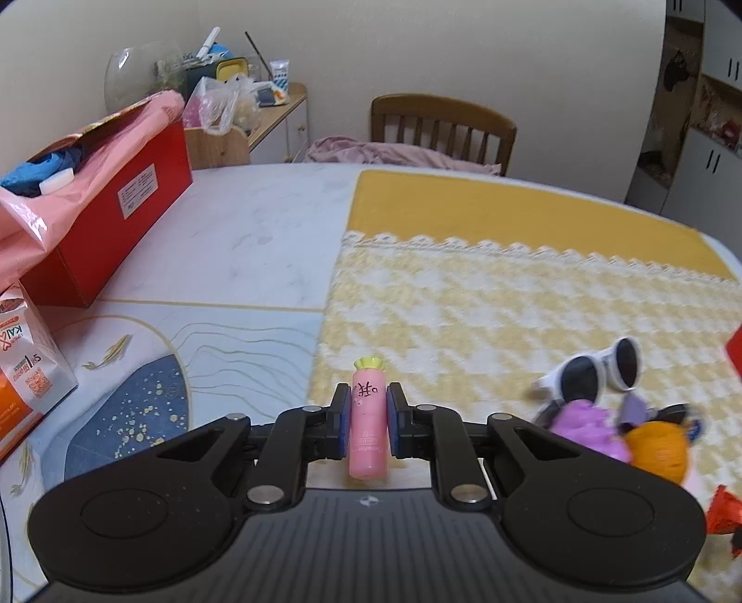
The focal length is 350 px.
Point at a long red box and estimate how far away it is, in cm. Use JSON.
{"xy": [107, 223], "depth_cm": 27.6}
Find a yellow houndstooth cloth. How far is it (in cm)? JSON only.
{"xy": [464, 316], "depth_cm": 26.5}
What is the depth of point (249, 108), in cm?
54.1
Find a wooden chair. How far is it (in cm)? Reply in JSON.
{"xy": [441, 123], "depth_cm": 95.7}
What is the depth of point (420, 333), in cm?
25.1
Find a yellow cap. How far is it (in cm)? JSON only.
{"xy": [368, 362], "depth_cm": 14.7}
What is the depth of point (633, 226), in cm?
41.2
